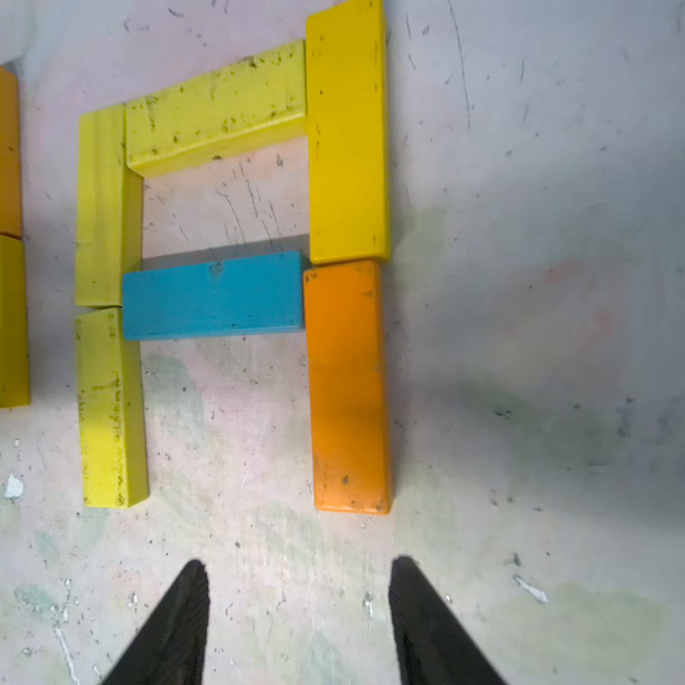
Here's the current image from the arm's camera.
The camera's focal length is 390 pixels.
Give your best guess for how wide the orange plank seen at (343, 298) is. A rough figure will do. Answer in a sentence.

A grasp on the orange plank seen at (343, 298) requires a jaw opening of about 3 centimeters.

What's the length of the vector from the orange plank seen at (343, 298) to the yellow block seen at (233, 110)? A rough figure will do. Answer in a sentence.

From the orange plank seen at (343, 298) to the yellow block seen at (233, 110) it is 9 centimeters.

